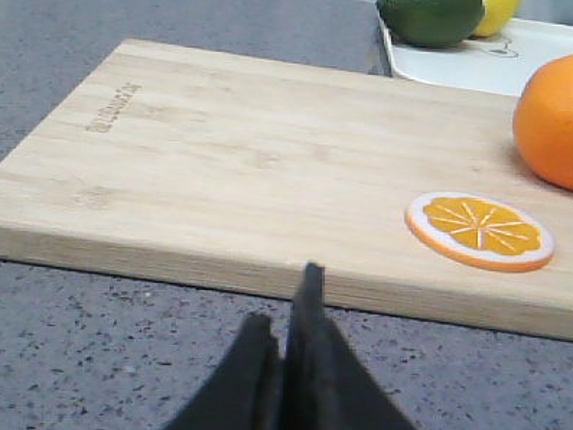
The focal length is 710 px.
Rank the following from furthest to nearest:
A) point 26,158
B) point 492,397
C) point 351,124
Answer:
point 351,124 > point 26,158 > point 492,397

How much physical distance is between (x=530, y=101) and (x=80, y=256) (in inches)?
8.57

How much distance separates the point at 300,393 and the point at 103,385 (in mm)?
119

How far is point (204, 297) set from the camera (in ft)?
0.822

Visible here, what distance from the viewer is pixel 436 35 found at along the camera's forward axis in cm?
57.8

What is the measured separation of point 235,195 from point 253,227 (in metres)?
0.025

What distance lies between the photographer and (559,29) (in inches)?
27.36

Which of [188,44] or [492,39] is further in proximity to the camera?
[492,39]

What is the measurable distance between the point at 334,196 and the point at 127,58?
0.620 feet

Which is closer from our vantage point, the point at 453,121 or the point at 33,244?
the point at 33,244

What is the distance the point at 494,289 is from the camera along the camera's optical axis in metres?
0.252

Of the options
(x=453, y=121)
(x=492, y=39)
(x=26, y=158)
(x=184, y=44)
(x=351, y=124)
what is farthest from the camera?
(x=492, y=39)

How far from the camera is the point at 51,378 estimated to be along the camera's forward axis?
0.208 meters

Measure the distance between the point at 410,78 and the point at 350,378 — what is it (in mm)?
402

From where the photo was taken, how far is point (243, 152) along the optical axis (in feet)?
1.068

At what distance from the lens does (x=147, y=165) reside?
30.1 centimetres

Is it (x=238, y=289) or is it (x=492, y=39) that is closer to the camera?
(x=238, y=289)

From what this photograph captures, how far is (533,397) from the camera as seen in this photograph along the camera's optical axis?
22.7 cm

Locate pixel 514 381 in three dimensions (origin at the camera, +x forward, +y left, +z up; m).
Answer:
(0.233, -0.075, -0.055)

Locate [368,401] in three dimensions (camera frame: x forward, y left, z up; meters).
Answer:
(0.090, -0.010, -0.024)

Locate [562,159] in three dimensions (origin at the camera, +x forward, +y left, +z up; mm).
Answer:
(324, -126, 25)

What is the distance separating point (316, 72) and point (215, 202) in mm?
194

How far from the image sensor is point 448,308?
0.832 ft
